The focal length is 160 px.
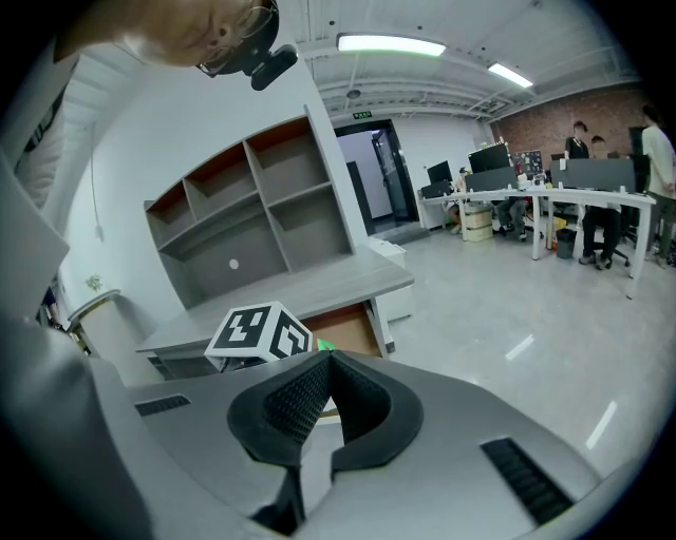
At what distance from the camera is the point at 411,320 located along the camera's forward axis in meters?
1.141

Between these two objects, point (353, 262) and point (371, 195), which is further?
point (371, 195)

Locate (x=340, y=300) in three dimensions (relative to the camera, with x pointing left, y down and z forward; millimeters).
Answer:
(-9, 58, 304)

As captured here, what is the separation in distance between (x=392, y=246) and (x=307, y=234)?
75.6cm

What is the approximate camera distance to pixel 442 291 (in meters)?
1.310

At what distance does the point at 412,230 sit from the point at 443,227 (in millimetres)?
807

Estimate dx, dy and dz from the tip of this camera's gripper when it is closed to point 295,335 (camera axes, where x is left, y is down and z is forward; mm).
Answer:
(36, 16, 50)

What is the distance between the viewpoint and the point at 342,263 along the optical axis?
1.762 ft

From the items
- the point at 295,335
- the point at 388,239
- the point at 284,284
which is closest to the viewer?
the point at 295,335

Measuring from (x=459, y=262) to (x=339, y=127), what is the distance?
309.2cm

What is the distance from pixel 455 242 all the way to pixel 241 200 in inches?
113.73

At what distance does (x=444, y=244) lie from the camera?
2323 millimetres

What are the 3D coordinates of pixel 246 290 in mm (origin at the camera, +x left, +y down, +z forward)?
(371, 85, 610)

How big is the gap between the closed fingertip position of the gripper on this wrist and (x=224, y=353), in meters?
0.090

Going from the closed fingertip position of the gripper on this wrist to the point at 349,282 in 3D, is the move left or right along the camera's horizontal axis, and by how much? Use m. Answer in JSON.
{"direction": "right", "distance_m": 0.037}

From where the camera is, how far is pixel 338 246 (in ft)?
2.288

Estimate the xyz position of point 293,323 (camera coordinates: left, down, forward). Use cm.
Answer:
(4.6, 5.7, 16.3)

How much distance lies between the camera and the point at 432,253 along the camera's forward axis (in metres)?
2.139

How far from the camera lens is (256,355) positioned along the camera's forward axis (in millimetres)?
109

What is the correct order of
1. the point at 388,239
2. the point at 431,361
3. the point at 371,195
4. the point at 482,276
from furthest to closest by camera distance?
the point at 371,195 > the point at 388,239 > the point at 482,276 > the point at 431,361

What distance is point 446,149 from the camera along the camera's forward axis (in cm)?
260.7

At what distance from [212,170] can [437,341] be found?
5.008 feet

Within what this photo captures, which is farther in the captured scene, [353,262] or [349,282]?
[353,262]

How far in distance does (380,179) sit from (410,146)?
97.2 cm

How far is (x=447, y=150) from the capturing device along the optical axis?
8.572 ft

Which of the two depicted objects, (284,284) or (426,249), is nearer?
(284,284)

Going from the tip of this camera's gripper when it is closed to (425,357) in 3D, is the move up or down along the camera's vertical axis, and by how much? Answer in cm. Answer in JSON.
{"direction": "down", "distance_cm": 46.8}
